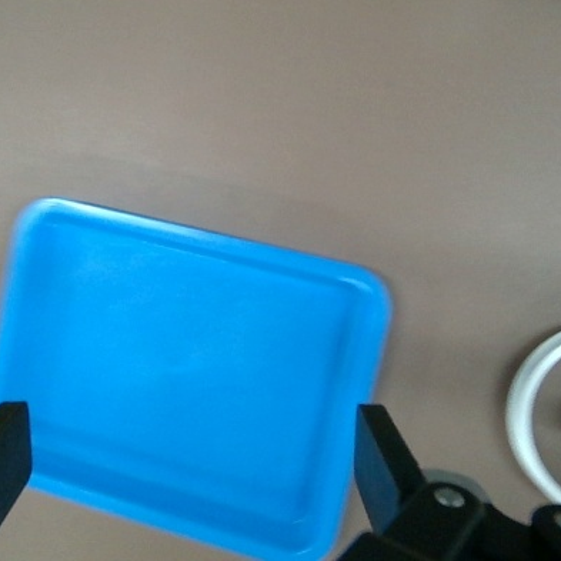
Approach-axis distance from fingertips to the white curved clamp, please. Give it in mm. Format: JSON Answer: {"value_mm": 272}
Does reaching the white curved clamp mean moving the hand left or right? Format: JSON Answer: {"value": "right"}
